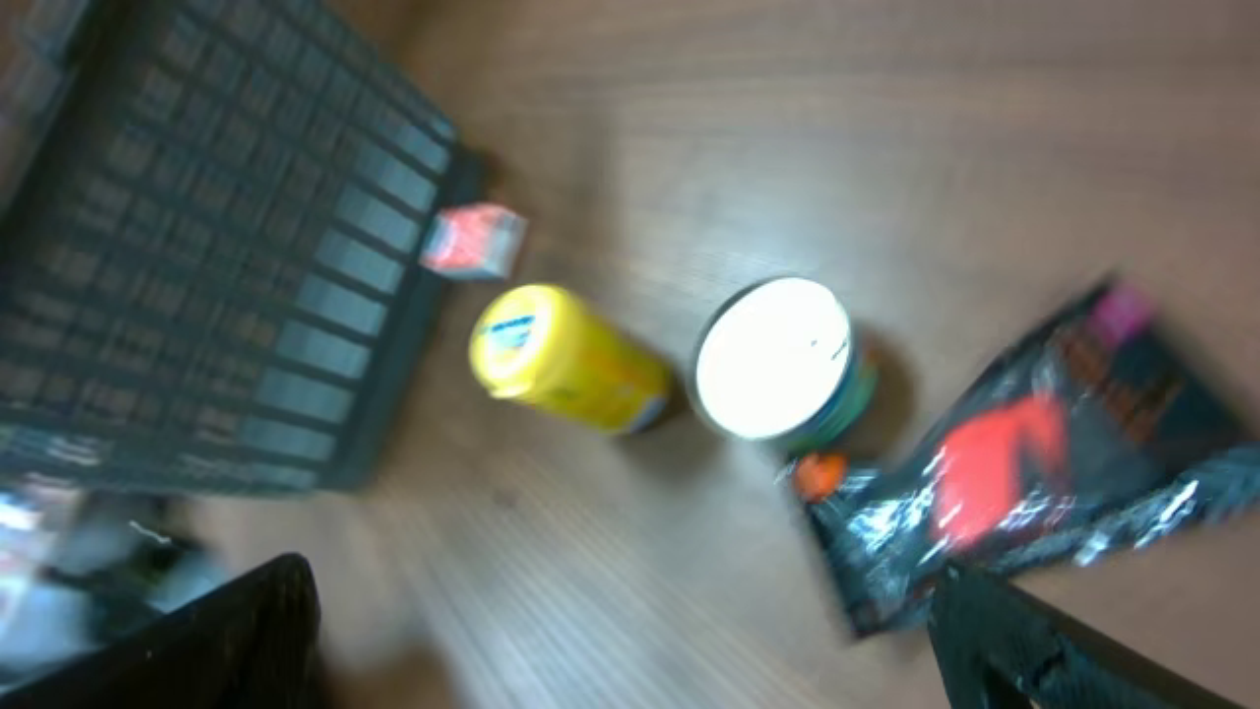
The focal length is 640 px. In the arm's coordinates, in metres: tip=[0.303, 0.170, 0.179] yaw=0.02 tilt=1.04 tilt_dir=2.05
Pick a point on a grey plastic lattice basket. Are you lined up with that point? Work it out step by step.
Grey plastic lattice basket: at (239, 178)
Spot straight below the gripper: (942, 633)
Gap right in the picture ≈ -0.335 m
Gap up in the picture ≈ 0.269 m
Picture right, in the arm's axes = (cos(yaw), sin(yaw)) = (cos(0.02), sin(0.02)) = (1.000, 0.020)
Picture up, in the arm's axes = (-sin(yaw), cos(yaw)) = (-0.020, 1.000)
Move = gap right × picture right + gap up × picture up = -0.335 × (1.000, 0.020) + 0.269 × (-0.020, 1.000) = (-0.340, 0.262) m
New position = tip + move = (0.303, 0.170) + (-0.340, 0.262) = (-0.037, 0.432) m
Length of the move = √((-0.340)² + 0.262²) = 0.429 m
Lined up (within 0.02 m)? 0.429 ≥ 0.02, so no
